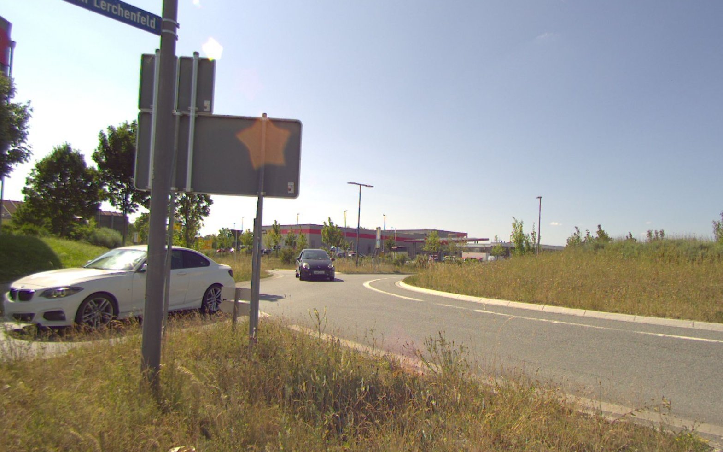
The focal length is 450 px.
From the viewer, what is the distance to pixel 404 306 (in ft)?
35.6

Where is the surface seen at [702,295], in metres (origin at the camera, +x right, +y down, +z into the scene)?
(8.52, 1.68, 11.53)

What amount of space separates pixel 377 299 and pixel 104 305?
6.78 metres

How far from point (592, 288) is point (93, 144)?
2704 cm

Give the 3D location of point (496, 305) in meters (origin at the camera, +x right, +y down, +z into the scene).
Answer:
(3.33, 1.90, 11.28)

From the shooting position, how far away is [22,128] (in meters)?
15.0

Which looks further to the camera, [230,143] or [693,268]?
[693,268]

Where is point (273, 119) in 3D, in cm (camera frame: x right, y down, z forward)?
(-104, -120, 534)

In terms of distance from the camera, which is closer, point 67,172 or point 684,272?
point 684,272

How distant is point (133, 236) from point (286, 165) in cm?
7867

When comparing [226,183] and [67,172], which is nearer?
[226,183]

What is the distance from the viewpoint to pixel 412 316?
942 cm

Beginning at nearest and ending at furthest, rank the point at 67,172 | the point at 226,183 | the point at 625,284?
the point at 226,183
the point at 625,284
the point at 67,172

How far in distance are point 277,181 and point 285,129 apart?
1.96ft

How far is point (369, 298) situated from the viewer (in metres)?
12.2

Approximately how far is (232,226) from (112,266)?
78.5ft

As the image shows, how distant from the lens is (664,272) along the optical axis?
13336 mm

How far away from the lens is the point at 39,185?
4112cm

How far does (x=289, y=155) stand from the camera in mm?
5349

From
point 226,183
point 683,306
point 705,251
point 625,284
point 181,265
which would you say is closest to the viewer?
point 226,183

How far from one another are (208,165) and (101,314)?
3.91 m

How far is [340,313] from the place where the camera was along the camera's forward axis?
937 centimetres

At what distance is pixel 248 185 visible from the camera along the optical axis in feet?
17.3
